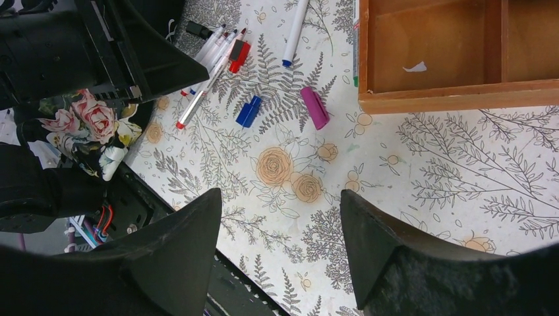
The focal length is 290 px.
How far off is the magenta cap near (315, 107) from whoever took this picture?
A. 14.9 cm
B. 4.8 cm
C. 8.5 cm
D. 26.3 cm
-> D
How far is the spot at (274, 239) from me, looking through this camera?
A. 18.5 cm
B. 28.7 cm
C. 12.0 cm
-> B
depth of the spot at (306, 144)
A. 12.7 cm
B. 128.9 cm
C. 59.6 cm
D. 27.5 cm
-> D
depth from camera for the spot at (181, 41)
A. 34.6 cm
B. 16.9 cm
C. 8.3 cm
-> A
